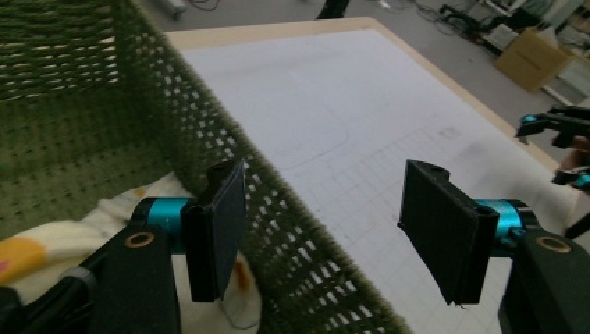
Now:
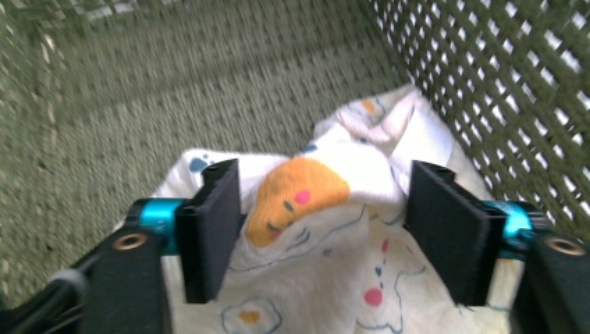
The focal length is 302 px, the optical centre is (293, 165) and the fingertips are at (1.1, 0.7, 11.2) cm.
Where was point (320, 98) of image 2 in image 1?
[98, 191]
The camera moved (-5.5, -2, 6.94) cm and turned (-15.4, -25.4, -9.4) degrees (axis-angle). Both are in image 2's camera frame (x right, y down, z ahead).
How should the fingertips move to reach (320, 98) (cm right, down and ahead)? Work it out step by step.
Same point in image 1: (98, 191)
Lens distortion: small
With the camera's turn undone = (98, 191) rotated by (15.4, 25.4, 9.4) degrees = (256, 93)
Parallax in x = 256 - 320 = -64 px
Pixels from centre = 256 - 293 = -37 px
Depth = (focal length * move right - pixels from centre * move ahead) / parallax = (302 * (-5.5) - (-37) * 6.94) / (-64) = (-1661 - (-256.78)) / (-64) = -1404.22 / (-64) = 21.9 cm
Right of the camera = (x - centre x) * depth / focal length = (320 - 293) * 21.9 / 302 = 2.0 cm
Down from the camera = (y - centre y) * depth / focal length = (98 - 165) * 21.9 / 302 = -4.9 cm
Offset = (right, down, depth) - fingertips = (2.0, -4.9, 21.9) - (1.1, 0.7, 11.2) = (0.9, -5.6, 10.7) cm
Would closing now pinch that exact spot? no
